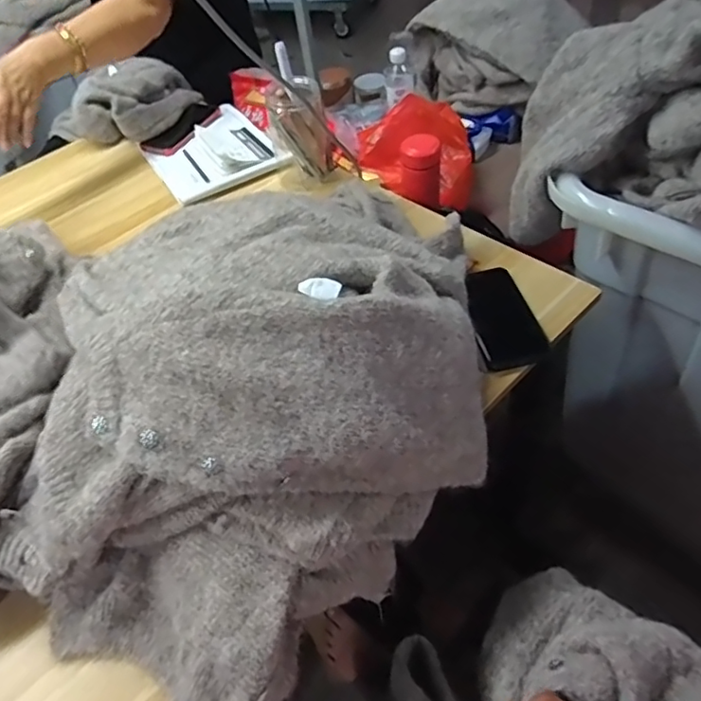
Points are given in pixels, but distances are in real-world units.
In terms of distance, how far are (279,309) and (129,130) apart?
2.445 ft

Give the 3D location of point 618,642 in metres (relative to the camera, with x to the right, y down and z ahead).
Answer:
(0.234, 0.256, 0.490)

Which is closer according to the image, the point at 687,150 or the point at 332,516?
the point at 332,516

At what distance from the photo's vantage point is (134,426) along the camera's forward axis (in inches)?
18.05

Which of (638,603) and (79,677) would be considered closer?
(79,677)

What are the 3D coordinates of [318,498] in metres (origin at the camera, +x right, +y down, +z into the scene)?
(-0.028, 0.129, 0.487)

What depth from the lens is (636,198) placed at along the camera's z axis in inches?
26.31

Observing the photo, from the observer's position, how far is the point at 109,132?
1.037 meters

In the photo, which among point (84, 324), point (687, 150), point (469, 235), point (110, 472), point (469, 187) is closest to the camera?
point (110, 472)

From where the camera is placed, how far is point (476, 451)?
554 millimetres

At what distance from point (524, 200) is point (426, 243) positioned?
6.09 inches

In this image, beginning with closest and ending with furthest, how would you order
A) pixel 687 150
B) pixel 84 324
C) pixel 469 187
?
pixel 84 324
pixel 687 150
pixel 469 187

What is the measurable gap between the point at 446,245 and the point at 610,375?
0.362 metres

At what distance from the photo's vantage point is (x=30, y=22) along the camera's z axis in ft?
4.417

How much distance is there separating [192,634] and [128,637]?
79 mm

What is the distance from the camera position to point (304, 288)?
51.4 cm

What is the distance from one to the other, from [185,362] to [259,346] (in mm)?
61

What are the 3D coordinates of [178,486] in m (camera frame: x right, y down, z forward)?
(-0.139, 0.110, 0.453)

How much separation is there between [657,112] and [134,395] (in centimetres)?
66.9

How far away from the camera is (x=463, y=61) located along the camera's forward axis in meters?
1.168

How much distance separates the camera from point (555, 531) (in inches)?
45.41

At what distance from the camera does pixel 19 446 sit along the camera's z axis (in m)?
0.511

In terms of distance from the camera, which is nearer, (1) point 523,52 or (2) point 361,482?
(2) point 361,482
